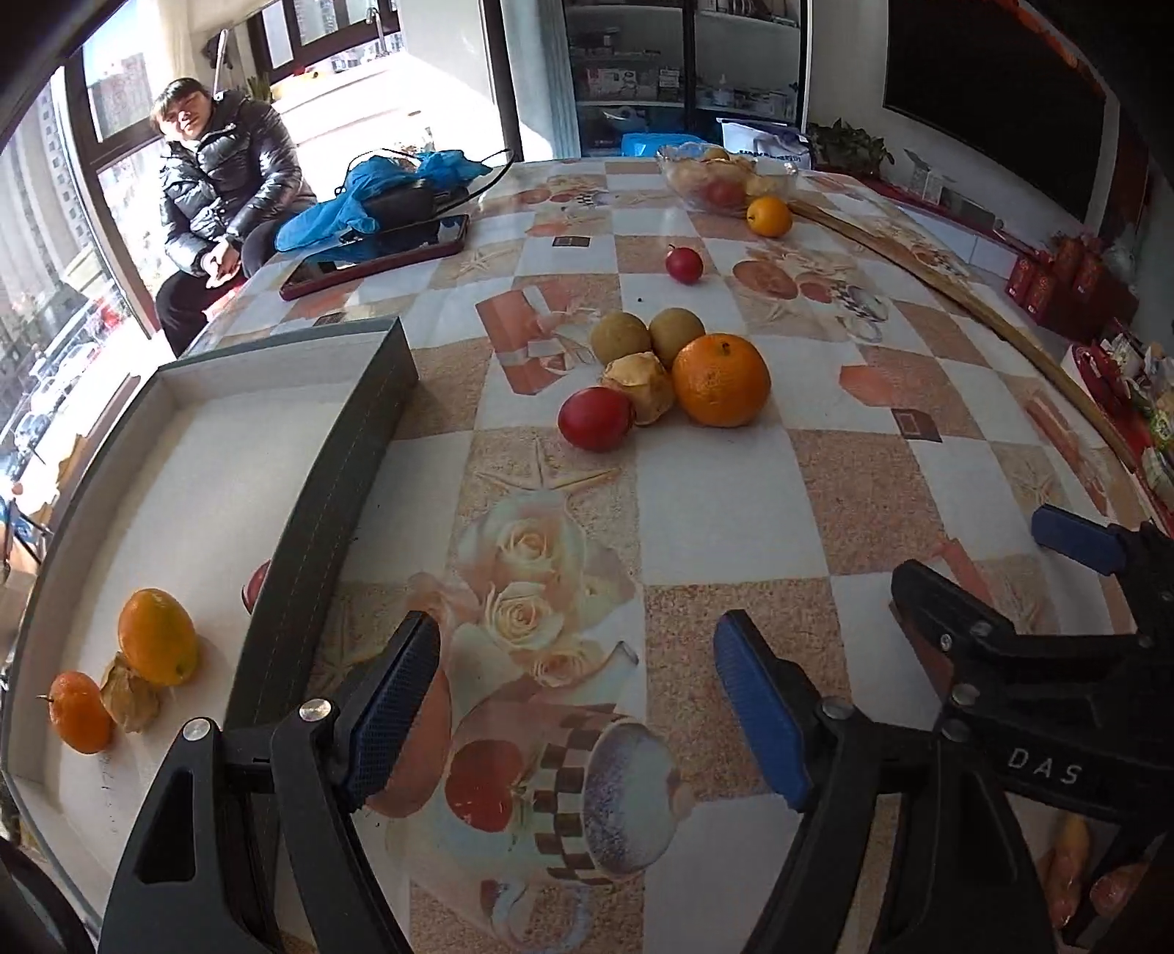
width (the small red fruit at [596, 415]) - 24 mm.
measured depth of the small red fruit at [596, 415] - 153 mm.
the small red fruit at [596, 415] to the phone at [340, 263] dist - 294 mm.
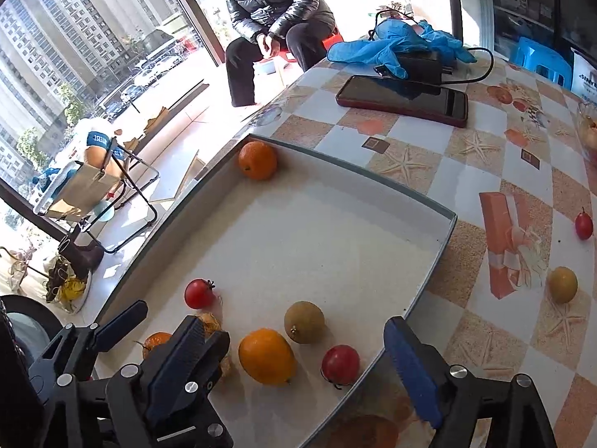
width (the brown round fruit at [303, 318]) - 26 mm.
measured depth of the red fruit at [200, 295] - 185 mm.
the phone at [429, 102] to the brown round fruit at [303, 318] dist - 270 mm.
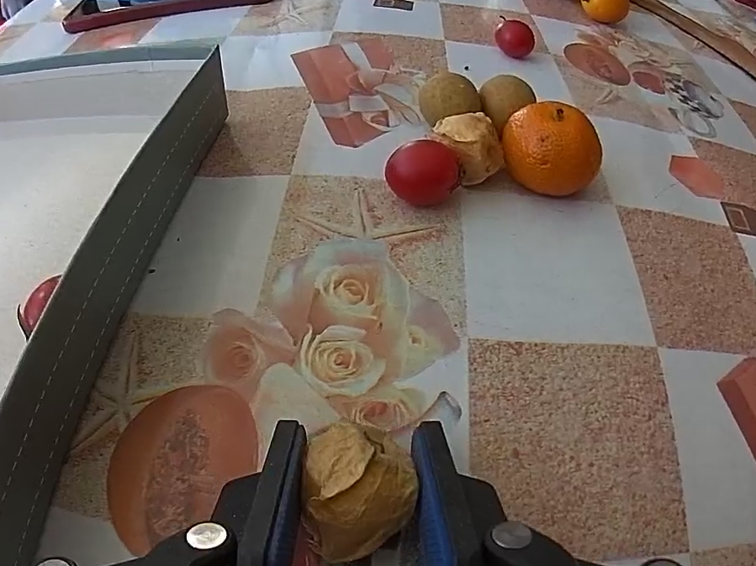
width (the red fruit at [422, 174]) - 24 mm.
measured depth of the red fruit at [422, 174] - 167 mm.
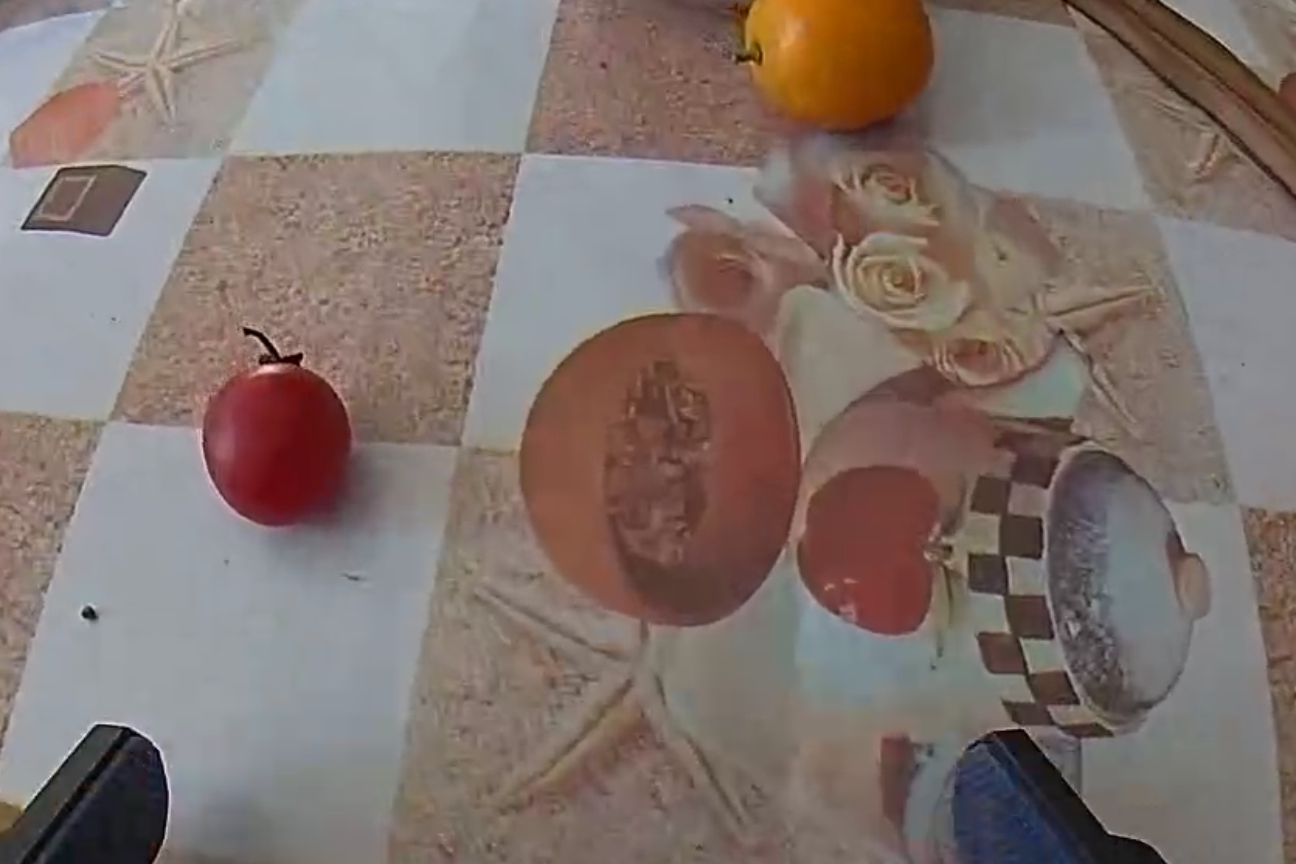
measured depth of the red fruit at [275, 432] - 127 mm.
